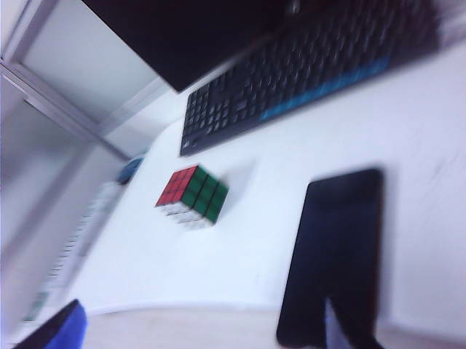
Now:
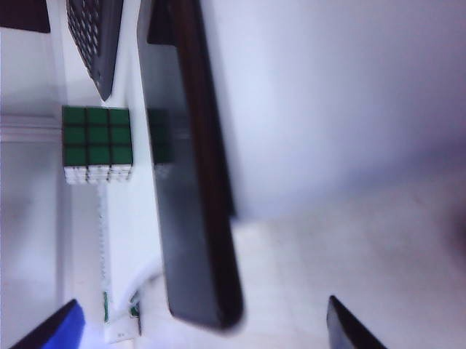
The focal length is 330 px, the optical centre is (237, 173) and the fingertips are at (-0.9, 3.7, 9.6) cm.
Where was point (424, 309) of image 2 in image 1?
out of view
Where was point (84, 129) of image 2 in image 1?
[201, 186]
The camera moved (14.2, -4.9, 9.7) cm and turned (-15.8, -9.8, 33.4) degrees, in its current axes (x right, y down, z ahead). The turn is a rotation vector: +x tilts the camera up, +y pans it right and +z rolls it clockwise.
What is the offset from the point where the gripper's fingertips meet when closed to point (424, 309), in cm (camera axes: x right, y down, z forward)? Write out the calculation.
Same point in image 1: out of view, so can't triangulate
Depth ≈ 10.9 cm
Right of the camera = (x - centre x) · depth / focal length = (424 - 237) · 10.9 / 330 = 6.2 cm
Down from the camera = (y - centre y) · depth / focal length = (309 - 173) · 10.9 / 330 = 4.5 cm
Offset = (right, down, depth) - fingertips = (6.2, 4.5, 10.9) - (-0.9, 3.7, 9.6) = (7.1, 0.8, 1.3) cm
Would the fingertips close on that exact spot? no
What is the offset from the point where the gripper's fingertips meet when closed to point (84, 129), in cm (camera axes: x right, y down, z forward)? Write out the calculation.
Same point in image 1: (201, 186)
Lens distortion: small
Corrected for the turn = (201, 186) rotated by (15.8, 9.8, -33.4) degrees = (242, 101)
Disparity in x = 242 - 84 = 158 px
Pixels from centre = 242 - 237 = 5 px
Depth = (focal length · move right - pixels from centre · move ahead) / disparity = (330 · 14.2 - 5 · 9.7) / 158 = (4686 - 48.5) / 158 = 4637.5 / 158 = 29.4 cm
Right of the camera = (x - centre x) · depth / focal length = (84 - 237) · 29.4 / 330 = -13.6 cm
Down from the camera = (y - centre y) · depth / focal length = (129 - 173) · 29.4 / 330 = -3.9 cm
Offset = (right, down, depth) - fingertips = (-13.6, -3.9, 29.4) - (-0.9, 3.7, 9.6) = (-12.7, -7.6, 19.8) cm
Would the fingertips close on that exact spot? no
